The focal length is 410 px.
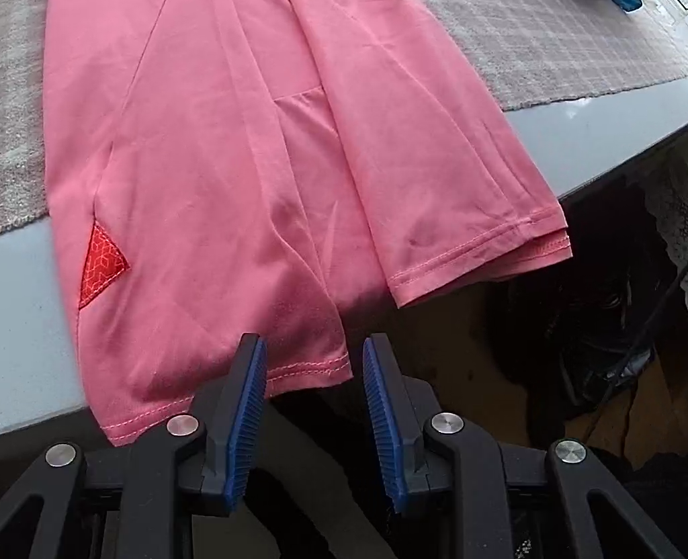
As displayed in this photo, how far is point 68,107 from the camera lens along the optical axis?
0.462 feet

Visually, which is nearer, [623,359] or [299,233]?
[299,233]

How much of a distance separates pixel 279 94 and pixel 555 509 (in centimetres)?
19.1

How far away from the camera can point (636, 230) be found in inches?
27.85

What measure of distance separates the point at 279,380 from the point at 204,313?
0.039m

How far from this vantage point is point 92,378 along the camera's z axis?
0.123m

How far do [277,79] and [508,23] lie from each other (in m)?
0.233

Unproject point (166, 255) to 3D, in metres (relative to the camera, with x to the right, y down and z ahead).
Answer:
(-0.066, -0.008, 0.144)

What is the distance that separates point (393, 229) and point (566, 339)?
24.85 inches

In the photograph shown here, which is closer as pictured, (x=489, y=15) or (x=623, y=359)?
(x=489, y=15)

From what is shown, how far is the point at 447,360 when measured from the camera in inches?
25.70

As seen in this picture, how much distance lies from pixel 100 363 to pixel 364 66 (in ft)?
0.627

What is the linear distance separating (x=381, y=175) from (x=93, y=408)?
0.512ft

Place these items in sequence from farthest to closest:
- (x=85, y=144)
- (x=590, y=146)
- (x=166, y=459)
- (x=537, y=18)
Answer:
(x=537, y=18) → (x=590, y=146) → (x=85, y=144) → (x=166, y=459)

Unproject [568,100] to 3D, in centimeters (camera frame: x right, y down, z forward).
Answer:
(18.5, -13.8, 27.5)

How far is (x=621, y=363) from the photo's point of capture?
25.05 inches

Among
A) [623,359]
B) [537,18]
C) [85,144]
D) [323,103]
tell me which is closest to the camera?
[85,144]

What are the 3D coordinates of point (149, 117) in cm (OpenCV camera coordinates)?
(-8.4, -6.9, 15.4)

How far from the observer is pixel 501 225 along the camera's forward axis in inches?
7.98

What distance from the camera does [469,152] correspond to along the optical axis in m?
0.209

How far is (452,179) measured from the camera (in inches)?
7.88

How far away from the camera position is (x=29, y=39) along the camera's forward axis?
14.8 centimetres

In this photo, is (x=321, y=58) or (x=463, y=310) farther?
(x=463, y=310)
